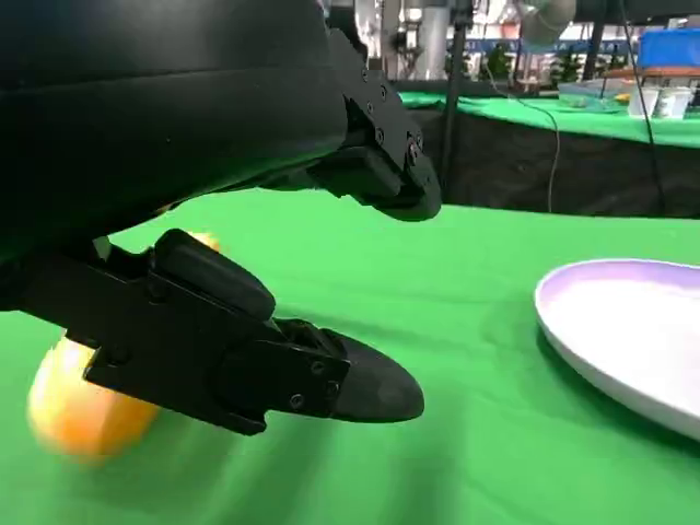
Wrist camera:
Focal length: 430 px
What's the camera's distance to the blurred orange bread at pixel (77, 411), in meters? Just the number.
0.170
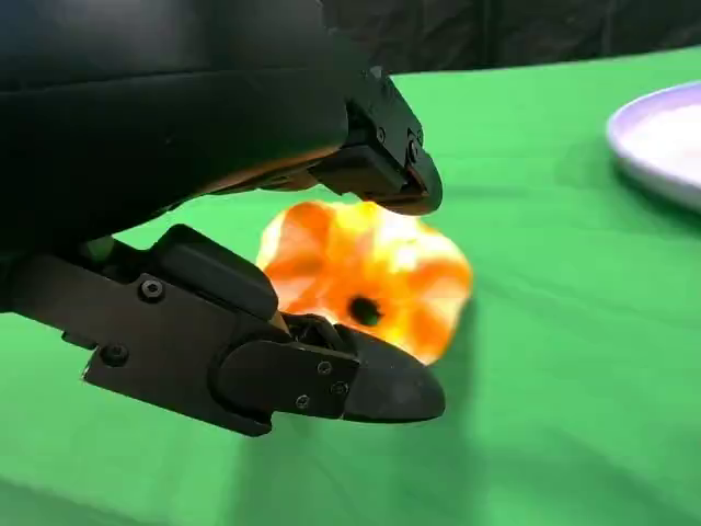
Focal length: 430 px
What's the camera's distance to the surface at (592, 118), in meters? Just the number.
0.369
